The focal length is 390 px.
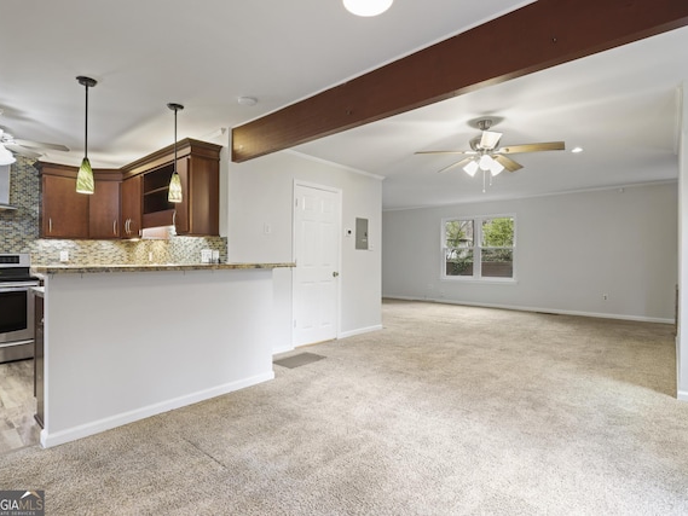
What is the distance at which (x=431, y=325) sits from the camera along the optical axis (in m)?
6.35

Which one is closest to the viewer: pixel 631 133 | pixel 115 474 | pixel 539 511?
pixel 539 511

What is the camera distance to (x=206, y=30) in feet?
7.55

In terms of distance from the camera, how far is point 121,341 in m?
2.67

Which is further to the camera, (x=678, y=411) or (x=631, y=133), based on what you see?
(x=631, y=133)

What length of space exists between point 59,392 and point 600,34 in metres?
3.52

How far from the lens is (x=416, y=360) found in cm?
425

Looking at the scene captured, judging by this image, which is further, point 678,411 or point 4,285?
point 4,285

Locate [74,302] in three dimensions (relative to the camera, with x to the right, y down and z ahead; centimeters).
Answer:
(-168, 28, 248)

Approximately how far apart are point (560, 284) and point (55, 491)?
26.5 feet

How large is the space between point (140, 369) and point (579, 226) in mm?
7639

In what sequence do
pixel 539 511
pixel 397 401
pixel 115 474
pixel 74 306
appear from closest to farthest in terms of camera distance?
1. pixel 539 511
2. pixel 115 474
3. pixel 74 306
4. pixel 397 401

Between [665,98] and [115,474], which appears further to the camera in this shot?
[665,98]

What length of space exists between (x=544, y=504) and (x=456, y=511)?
16.8 inches

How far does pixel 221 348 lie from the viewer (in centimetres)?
325

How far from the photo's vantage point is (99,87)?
3099mm

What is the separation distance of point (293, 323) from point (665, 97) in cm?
422

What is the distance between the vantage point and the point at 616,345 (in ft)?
16.3

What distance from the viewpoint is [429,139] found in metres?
4.26

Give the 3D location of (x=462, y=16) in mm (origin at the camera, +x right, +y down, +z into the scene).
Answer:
(643, -1309, 2083)

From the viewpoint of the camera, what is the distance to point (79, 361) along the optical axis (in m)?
2.49

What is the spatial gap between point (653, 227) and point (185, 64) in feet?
24.7

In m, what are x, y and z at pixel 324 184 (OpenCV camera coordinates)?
(-0.25, -0.98, 5.17)
